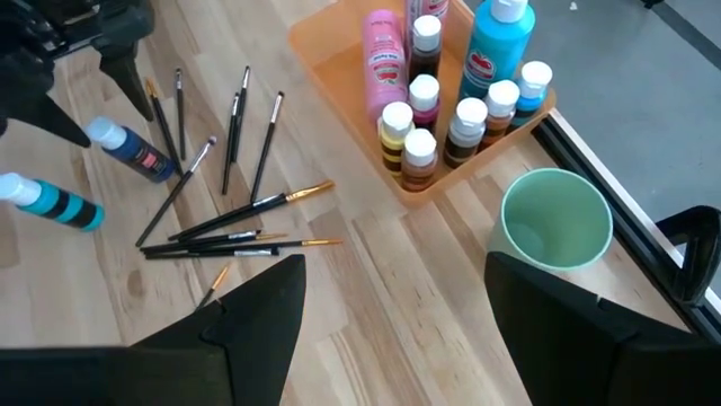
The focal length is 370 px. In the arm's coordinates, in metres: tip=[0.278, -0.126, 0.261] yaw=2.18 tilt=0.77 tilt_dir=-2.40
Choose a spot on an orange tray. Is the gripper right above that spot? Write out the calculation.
Orange tray: pixel (327, 35)
Where the gripper would land: (412, 328)
Gap right in the image: about -0.092 m
Gap up in the image: about 0.341 m
Image right, in the arm's axes = (cos(yaw), sin(yaw)) = (cos(2.18), sin(2.18)) = (-0.572, 0.820)
Image up, in the arm's axes = (-sin(yaw), cos(yaw)) = (-0.820, -0.572)
Move = gap right * image right + gap up * image up = -0.092 * (-0.572, 0.820) + 0.341 * (-0.820, -0.572) = (-0.227, -0.270) m
New position = tip + move = (0.278, -0.126) + (-0.227, -0.270) = (0.051, -0.396) m
Distance to move = sqrt((-0.227)^2 + (-0.270)^2) = 0.353 m
Lined up (within 0.02 m)? 0.353 >= 0.02, so no
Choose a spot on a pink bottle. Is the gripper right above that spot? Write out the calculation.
Pink bottle: pixel (386, 73)
Where the gripper would land: (412, 328)
Gap right in the image: about -0.018 m
Gap up in the image: about 0.263 m
Image right, in the arm's axes = (cos(yaw), sin(yaw)) = (cos(2.18), sin(2.18)) = (-0.572, 0.820)
Image up, in the arm's axes = (-sin(yaw), cos(yaw)) = (-0.820, -0.572)
Move = gap right * image right + gap up * image up = -0.018 * (-0.572, 0.820) + 0.263 * (-0.820, -0.572) = (-0.205, -0.165) m
New position = tip + move = (0.278, -0.126) + (-0.205, -0.165) = (0.073, -0.291) m
Distance to move = sqrt((-0.205)^2 + (-0.165)^2) = 0.263 m
Lined up (within 0.02 m)? 0.263 >= 0.02, so no
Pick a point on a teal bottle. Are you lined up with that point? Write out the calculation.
Teal bottle: pixel (38, 197)
Where the gripper would land: (412, 328)
Gap right in the image: about -0.360 m
Gap up in the image: about 0.113 m
Image right, in the arm's axes = (cos(yaw), sin(yaw)) = (cos(2.18), sin(2.18)) = (-0.572, 0.820)
Image up, in the arm's axes = (-sin(yaw), cos(yaw)) = (-0.820, -0.572)
Move = gap right * image right + gap up * image up = -0.360 * (-0.572, 0.820) + 0.113 * (-0.820, -0.572) = (0.113, -0.360) m
New position = tip + move = (0.278, -0.126) + (0.113, -0.360) = (0.391, -0.486) m
Distance to move = sqrt(0.113^2 + (-0.360)^2) = 0.377 m
Lined up (within 0.02 m)? 0.377 >= 0.02, so no
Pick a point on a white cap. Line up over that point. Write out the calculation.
White cap: pixel (424, 88)
Where the gripper would land: (412, 328)
Gap right in the image: about 0.019 m
Gap up in the image: about 0.200 m
Image right, in the arm's axes = (cos(yaw), sin(yaw)) = (cos(2.18), sin(2.18)) = (-0.572, 0.820)
Image up, in the arm's axes = (-sin(yaw), cos(yaw)) = (-0.820, -0.572)
Move = gap right * image right + gap up * image up = 0.019 * (-0.572, 0.820) + 0.200 * (-0.820, -0.572) = (-0.175, -0.099) m
New position = tip + move = (0.278, -0.126) + (-0.175, -0.099) = (0.103, -0.225) m
Distance to move = sqrt((-0.175)^2 + (-0.099)^2) = 0.201 m
Lined up to begin with (within 0.02 m)? 0.201 >= 0.02, so no
